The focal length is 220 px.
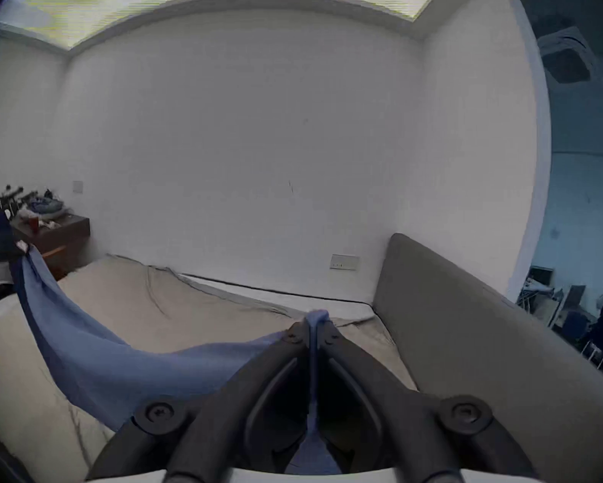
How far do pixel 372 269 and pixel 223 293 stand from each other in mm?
912

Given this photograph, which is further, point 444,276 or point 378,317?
point 378,317

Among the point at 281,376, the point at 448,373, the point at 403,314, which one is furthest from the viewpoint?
the point at 403,314

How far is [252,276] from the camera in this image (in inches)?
51.59

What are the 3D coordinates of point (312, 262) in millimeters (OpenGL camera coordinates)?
(63, -123, -1284)

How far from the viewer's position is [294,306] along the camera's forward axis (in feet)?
3.966

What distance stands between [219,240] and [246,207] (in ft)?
0.872

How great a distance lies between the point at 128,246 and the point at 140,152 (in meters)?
0.668

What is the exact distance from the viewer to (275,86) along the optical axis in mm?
1000

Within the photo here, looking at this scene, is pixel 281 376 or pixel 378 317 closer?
pixel 281 376

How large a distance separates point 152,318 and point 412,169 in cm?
157.8

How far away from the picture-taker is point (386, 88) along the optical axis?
0.974 metres

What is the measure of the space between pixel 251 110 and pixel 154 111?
2.208 ft

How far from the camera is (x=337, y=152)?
110.2 centimetres

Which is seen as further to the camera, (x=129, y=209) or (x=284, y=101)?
(x=129, y=209)

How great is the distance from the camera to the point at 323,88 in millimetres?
996

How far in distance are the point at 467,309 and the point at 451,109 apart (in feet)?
3.129

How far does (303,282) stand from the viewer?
1324mm

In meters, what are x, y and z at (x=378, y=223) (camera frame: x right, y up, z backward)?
(0.449, 0.101, -1.210)

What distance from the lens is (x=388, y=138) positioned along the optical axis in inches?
41.81

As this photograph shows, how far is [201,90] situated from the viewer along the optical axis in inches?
39.17

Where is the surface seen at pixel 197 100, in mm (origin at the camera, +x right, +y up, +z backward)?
(-624, 822, -1013)

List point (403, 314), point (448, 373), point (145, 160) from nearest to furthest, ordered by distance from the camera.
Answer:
point (448, 373), point (403, 314), point (145, 160)
